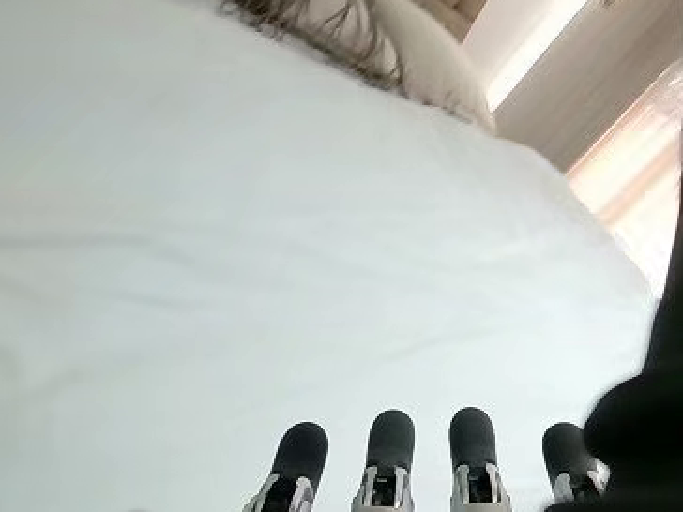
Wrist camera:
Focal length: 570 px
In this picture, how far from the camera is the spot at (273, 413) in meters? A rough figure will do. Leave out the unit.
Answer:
0.3
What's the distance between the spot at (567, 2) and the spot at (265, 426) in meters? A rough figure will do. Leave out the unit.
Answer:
2.6
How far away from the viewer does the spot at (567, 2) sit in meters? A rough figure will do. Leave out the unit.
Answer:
2.4
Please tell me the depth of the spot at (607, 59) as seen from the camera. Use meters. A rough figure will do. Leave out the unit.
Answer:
2.5
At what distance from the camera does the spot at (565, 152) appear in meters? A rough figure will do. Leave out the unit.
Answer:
2.7
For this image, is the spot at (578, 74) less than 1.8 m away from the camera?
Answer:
nope
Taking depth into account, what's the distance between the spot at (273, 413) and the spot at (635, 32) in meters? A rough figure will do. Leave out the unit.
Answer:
2.7
